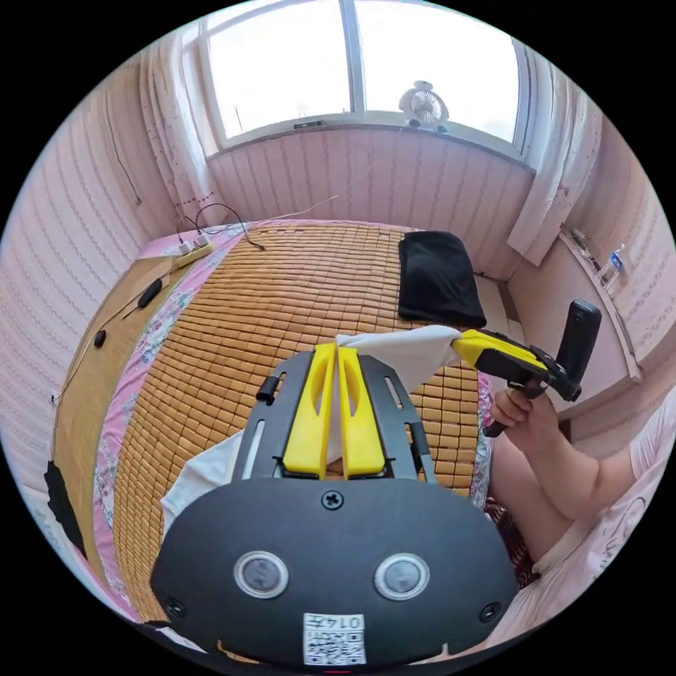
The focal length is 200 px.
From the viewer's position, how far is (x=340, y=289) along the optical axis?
51.8 centimetres

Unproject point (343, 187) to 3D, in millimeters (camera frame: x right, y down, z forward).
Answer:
(7, -995, 1026)

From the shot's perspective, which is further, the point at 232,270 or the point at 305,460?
the point at 232,270

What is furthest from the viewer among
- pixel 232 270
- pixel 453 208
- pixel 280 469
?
pixel 453 208

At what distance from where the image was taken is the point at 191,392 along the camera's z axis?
387mm

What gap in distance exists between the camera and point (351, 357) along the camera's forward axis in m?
0.11

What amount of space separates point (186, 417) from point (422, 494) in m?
0.51

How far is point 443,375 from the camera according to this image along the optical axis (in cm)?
37.1

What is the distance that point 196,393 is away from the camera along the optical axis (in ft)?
1.27

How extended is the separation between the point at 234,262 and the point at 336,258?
15.22 inches

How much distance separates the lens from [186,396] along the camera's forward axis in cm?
38.2

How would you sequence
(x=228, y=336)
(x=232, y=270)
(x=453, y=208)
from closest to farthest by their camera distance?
(x=228, y=336)
(x=232, y=270)
(x=453, y=208)

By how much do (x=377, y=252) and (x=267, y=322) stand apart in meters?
0.40

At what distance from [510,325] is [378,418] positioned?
5.160 feet

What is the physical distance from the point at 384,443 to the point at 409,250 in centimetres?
57.9

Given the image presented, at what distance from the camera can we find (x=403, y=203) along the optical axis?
1.05 meters

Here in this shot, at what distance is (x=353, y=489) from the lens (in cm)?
4.8

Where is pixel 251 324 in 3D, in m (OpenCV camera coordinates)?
(-0.232, -0.050, 0.476)

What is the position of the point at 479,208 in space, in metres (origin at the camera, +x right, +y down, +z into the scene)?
(0.892, -0.887, 0.916)

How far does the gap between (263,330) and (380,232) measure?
54.1cm

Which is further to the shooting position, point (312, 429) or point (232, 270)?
point (232, 270)

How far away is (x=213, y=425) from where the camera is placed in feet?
1.15

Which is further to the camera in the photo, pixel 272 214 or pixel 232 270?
pixel 272 214
